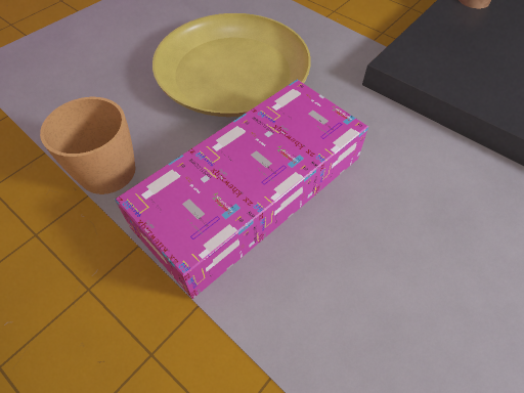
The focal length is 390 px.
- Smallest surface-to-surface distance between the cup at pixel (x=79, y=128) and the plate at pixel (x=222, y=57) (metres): 0.050
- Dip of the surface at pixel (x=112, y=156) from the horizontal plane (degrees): 86
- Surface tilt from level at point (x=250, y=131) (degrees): 0
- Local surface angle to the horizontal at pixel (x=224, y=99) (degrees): 0
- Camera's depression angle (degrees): 56
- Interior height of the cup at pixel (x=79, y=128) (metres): 0.040
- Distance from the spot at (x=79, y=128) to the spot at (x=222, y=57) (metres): 0.146
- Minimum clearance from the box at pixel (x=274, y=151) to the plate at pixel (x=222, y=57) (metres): 0.004
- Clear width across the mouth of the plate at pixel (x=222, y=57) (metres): 0.129
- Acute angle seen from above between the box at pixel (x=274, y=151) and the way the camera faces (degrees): 46
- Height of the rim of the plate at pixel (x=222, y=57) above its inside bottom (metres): 0.015
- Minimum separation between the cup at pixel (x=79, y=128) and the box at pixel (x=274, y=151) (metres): 0.026
